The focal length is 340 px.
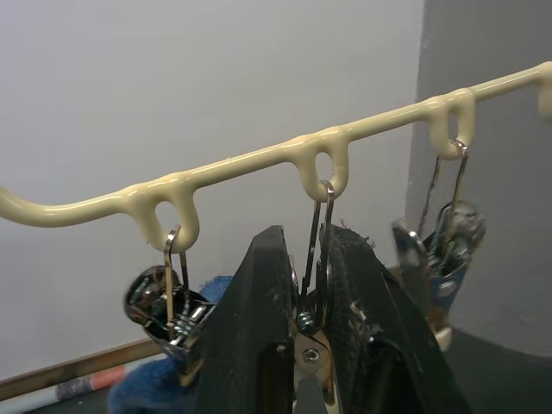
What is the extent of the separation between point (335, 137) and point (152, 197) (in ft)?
0.179

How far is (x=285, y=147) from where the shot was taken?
0.314 feet

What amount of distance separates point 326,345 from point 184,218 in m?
0.052

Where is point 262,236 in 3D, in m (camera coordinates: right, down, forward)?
(-0.003, 0.008, 0.087)

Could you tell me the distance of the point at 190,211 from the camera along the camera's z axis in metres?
0.098

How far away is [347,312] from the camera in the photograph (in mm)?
68

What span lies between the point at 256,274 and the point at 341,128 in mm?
52

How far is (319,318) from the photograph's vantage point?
0.088m

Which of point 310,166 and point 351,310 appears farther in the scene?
point 310,166

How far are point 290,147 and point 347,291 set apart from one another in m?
0.044

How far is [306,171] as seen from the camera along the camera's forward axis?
9.8 cm

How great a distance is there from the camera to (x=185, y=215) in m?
0.097

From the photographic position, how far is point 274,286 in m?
0.069

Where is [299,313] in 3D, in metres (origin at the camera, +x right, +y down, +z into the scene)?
(0.006, 0.029, 0.089)

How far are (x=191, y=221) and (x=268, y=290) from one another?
4.0 cm

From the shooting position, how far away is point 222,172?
95 mm

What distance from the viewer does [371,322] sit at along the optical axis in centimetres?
6.2

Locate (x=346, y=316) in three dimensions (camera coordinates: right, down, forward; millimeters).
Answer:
(14, 23, 69)
